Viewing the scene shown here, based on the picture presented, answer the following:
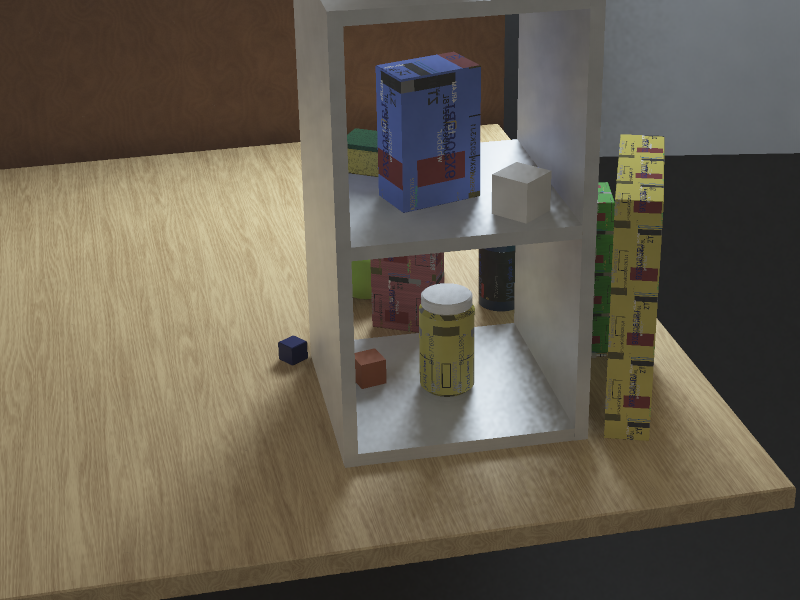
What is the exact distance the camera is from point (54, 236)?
8.023 ft

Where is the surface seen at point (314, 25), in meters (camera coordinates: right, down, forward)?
(-0.093, -0.299, 1.686)

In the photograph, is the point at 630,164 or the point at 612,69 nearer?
the point at 630,164

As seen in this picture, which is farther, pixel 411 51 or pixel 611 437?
pixel 411 51

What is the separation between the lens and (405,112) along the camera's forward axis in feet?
5.678

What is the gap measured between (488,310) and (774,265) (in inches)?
94.65

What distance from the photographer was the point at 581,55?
168.0 cm

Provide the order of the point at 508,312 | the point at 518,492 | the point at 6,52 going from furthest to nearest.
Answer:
1. the point at 6,52
2. the point at 508,312
3. the point at 518,492

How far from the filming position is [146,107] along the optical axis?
107.08 inches

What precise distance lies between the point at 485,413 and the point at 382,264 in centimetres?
30.4

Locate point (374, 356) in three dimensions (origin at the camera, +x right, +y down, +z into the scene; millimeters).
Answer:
(-32, 72, 1960)

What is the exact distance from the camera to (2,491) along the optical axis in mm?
1788

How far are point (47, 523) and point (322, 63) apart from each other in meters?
0.596

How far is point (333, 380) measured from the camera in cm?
184.5

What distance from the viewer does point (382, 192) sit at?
1.820 metres

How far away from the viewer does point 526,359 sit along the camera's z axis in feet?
6.619

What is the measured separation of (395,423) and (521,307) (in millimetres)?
286
